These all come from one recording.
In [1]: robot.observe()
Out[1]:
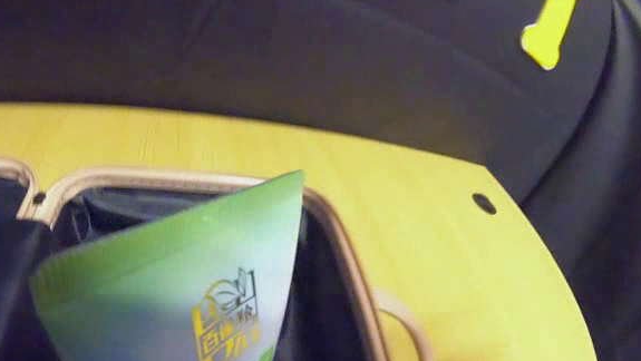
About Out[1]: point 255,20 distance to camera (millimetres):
353
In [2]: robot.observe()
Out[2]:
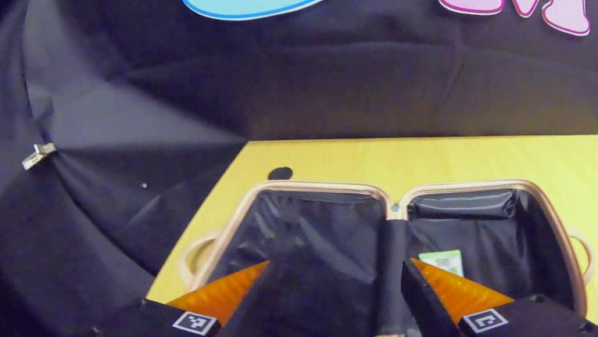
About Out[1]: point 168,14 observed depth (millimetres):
312
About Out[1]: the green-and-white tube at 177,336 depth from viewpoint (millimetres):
51
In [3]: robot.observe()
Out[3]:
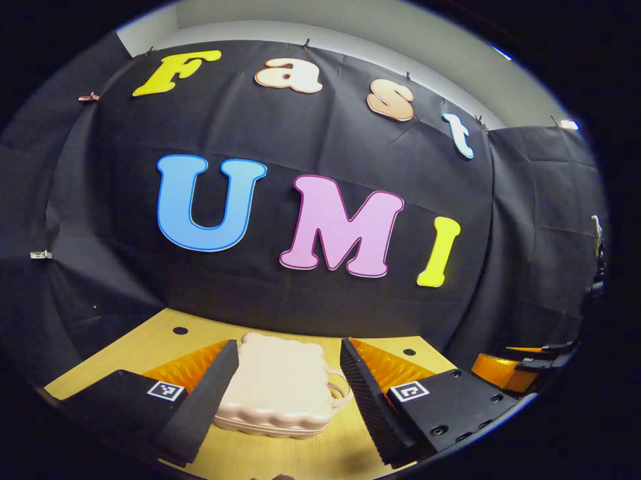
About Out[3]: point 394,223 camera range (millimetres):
659
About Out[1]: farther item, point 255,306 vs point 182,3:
point 182,3
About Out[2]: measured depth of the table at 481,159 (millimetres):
433
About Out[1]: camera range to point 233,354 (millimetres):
62
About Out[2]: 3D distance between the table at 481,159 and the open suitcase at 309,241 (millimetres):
407
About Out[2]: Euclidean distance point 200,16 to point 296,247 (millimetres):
438
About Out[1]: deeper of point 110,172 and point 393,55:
point 393,55
